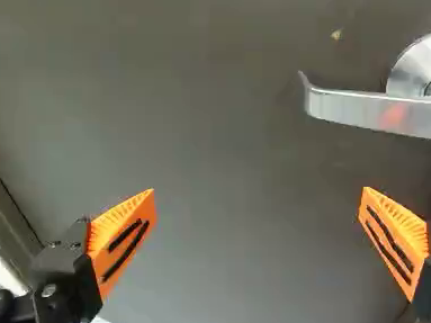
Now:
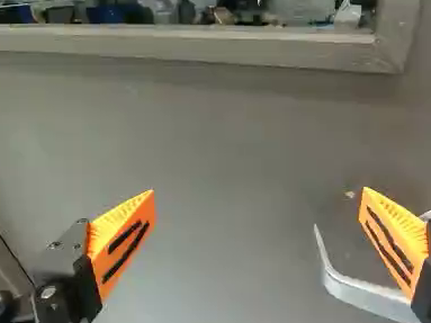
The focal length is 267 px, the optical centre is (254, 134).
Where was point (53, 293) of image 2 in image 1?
on the gripper
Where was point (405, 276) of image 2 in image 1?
on the gripper
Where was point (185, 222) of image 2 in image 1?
[172, 122]
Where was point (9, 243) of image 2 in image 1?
out of view
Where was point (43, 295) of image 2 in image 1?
on the gripper
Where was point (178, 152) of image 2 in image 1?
[166, 38]
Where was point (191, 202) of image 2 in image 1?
[179, 96]
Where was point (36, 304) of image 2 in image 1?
on the gripper
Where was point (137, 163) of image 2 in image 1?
[127, 57]
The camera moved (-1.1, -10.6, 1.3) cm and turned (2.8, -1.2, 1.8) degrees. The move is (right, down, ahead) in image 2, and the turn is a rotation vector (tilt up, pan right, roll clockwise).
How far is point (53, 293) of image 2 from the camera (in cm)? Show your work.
Match in image 1: it moves with the camera, so can't triangulate
Depth by eye ≈ 9.9 cm
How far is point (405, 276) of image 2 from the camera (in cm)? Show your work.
Match in image 1: it moves with the camera, so can't triangulate
Depth by eye ≈ 12.8 cm
